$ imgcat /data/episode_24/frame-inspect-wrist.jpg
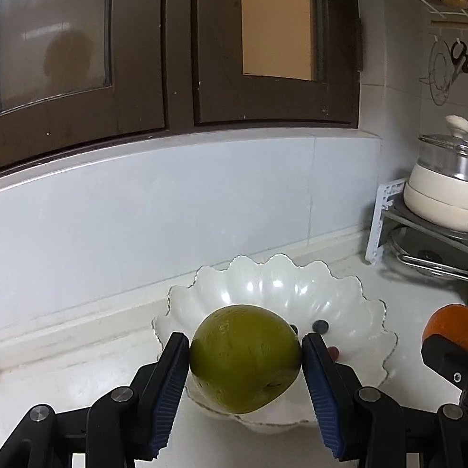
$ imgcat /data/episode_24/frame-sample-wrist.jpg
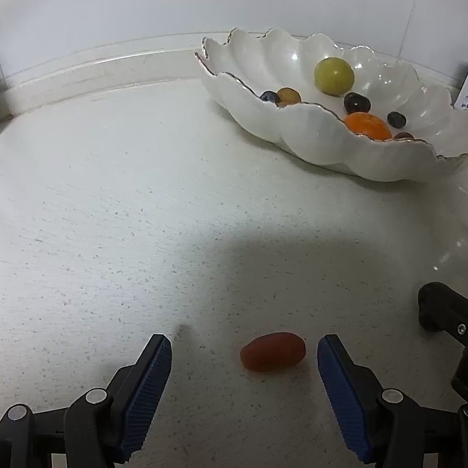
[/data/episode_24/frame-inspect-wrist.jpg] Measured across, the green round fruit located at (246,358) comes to 4.5 cm.
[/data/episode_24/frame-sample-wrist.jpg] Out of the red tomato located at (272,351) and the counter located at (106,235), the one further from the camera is the counter.
